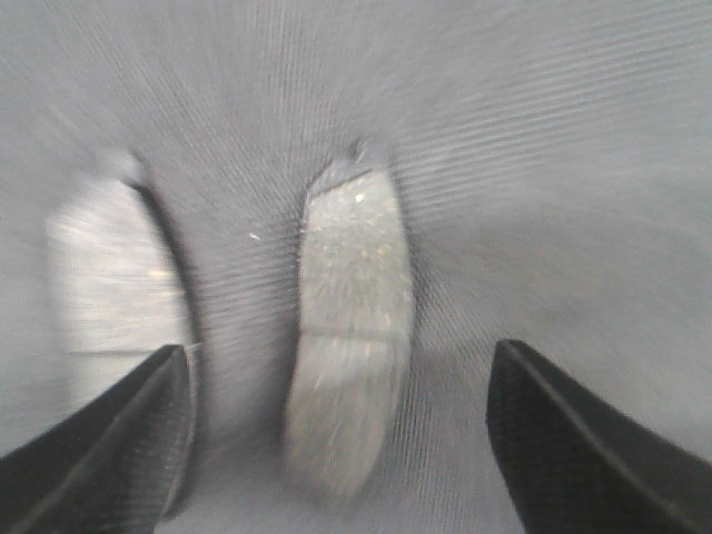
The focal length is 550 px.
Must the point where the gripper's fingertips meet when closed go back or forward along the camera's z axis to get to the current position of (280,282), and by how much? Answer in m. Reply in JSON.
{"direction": "forward", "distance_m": 0.069}

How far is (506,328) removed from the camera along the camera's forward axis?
0.633 ft

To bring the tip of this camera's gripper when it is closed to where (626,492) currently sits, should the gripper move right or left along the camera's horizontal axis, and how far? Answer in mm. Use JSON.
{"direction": "right", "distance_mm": 35}

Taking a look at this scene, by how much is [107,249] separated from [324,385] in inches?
3.31

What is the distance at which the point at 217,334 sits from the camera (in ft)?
0.631

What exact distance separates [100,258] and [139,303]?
19 mm

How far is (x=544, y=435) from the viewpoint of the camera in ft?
0.310

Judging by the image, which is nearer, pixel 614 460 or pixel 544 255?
pixel 614 460

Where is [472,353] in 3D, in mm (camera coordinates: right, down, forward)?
(45, 38, 194)

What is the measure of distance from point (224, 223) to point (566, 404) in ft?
0.419

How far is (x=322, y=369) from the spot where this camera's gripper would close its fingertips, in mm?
67

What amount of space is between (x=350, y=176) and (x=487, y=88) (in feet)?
0.175

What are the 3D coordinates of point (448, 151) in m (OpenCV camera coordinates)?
(0.035, -0.031, 0.185)

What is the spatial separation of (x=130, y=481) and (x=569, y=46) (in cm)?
17.4

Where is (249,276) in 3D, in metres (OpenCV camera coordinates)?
(-0.032, 0.011, 0.190)

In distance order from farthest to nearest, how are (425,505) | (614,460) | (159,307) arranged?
(425,505) → (159,307) → (614,460)

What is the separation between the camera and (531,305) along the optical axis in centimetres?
19.2

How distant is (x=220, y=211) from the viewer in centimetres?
18.7

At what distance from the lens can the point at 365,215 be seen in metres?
0.181

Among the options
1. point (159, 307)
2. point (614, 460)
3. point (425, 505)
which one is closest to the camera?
point (614, 460)

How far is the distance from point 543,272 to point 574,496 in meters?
0.115

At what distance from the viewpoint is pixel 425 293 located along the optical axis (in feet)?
0.627

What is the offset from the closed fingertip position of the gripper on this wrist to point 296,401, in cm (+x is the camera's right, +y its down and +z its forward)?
(-1.6, 2.4, 7.0)

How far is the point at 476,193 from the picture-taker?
0.187 metres

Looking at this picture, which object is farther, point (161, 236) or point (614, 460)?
point (161, 236)

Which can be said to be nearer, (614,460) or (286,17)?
(614,460)

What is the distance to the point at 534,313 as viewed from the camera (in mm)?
192
